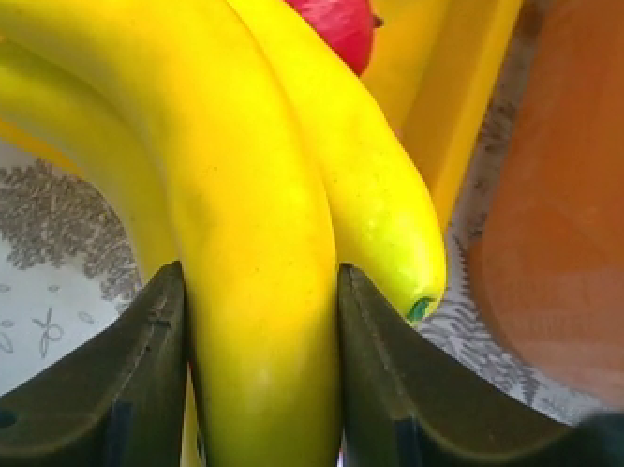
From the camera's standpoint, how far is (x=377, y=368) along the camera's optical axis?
9.7 centimetres

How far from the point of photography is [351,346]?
11.8 cm

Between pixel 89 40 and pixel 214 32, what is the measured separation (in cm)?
2.7

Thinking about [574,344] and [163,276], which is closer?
[163,276]

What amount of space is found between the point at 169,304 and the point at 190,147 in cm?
3.0

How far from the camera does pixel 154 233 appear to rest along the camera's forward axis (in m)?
0.16

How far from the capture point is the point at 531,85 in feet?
1.29

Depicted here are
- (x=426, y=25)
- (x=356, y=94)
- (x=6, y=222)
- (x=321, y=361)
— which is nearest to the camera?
(x=321, y=361)

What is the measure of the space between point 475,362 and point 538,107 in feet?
0.44

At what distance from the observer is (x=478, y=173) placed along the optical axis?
1.343 ft

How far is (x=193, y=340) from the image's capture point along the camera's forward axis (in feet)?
0.42

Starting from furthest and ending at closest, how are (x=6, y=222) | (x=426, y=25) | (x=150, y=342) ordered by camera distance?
(x=426, y=25), (x=6, y=222), (x=150, y=342)

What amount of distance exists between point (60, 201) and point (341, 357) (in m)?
0.24

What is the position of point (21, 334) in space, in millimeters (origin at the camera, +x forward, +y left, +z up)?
(316, 126, -44)

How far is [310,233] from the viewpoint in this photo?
0.428 feet

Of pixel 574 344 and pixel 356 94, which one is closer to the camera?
pixel 356 94

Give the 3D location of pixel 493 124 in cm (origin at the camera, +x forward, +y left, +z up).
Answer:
(41.8, -10.2, 6.2)

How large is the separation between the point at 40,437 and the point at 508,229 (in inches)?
12.12

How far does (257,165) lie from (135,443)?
0.190 ft

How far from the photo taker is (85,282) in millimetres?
328

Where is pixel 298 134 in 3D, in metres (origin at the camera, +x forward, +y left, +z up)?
(0.139, 0.003, 0.019)

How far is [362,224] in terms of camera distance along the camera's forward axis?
0.499 ft

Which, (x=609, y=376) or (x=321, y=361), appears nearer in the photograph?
(x=321, y=361)
